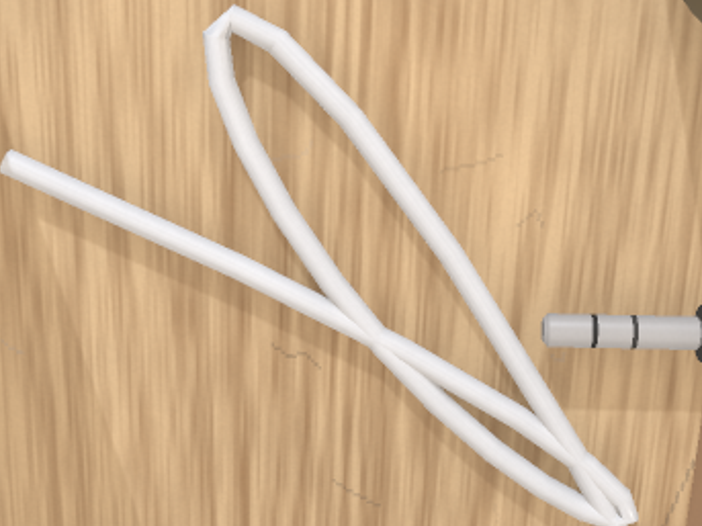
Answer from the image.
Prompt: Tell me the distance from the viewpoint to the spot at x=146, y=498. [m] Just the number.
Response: 0.221

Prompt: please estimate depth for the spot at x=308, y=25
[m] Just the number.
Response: 0.192

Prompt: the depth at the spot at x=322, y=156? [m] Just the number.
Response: 0.199

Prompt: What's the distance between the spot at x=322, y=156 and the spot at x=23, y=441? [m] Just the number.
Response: 0.086

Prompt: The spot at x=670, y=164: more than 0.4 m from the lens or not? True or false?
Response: False.

